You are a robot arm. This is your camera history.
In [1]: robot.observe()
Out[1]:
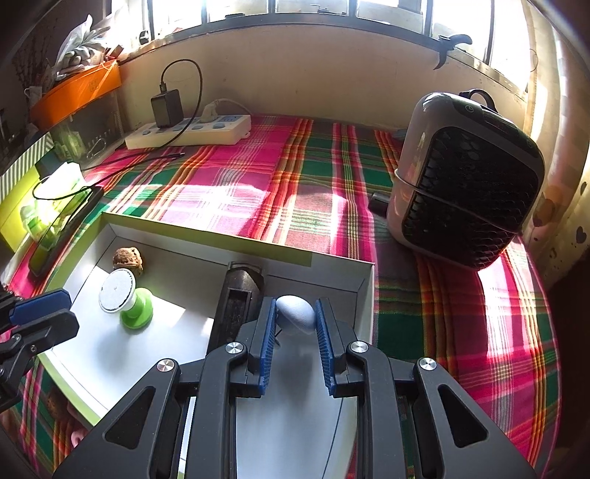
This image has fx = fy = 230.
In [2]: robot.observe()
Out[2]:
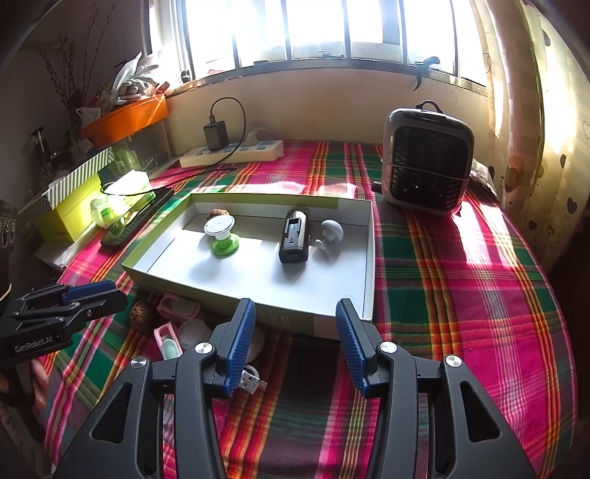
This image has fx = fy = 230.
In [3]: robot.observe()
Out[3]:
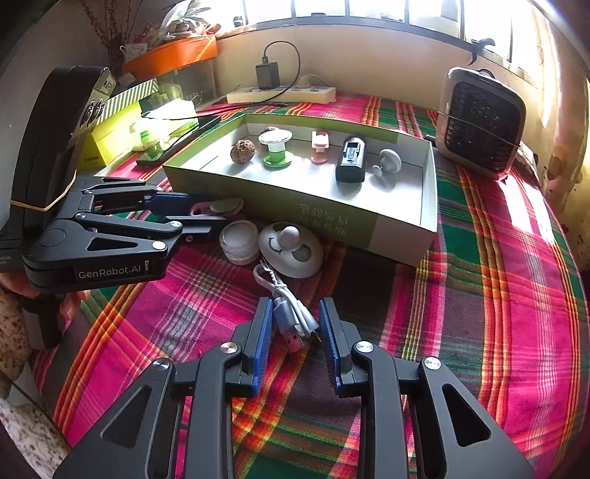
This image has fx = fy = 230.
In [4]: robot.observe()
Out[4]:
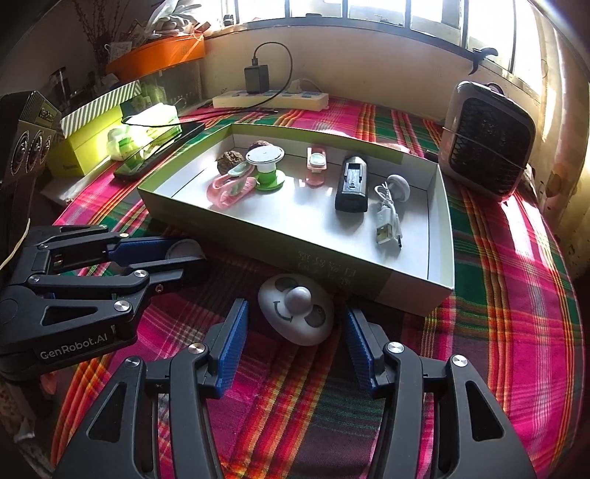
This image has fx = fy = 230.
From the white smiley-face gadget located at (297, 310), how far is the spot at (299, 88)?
459 mm
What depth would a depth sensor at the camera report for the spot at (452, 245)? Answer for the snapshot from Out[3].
150 mm
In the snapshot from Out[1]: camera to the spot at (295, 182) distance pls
238 mm
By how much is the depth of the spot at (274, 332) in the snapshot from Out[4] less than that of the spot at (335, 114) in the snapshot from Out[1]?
251 mm
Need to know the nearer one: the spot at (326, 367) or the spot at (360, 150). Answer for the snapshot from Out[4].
the spot at (326, 367)
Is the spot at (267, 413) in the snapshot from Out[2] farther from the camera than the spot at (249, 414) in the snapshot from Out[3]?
yep
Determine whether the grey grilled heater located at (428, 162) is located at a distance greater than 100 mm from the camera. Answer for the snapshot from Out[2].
yep
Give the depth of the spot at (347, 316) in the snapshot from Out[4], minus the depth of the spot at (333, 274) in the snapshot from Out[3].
-37 mm
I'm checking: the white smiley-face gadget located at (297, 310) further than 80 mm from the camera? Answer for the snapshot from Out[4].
yep
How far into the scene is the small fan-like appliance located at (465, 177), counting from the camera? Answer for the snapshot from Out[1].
110 mm
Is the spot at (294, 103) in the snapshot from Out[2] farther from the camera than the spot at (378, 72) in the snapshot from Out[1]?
yep
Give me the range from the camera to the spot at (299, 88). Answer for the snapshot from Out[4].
391 mm
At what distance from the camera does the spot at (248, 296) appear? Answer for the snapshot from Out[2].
199 mm
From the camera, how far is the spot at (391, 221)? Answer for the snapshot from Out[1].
174 mm
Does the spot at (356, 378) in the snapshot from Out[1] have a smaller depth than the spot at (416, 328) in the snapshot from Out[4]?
yep
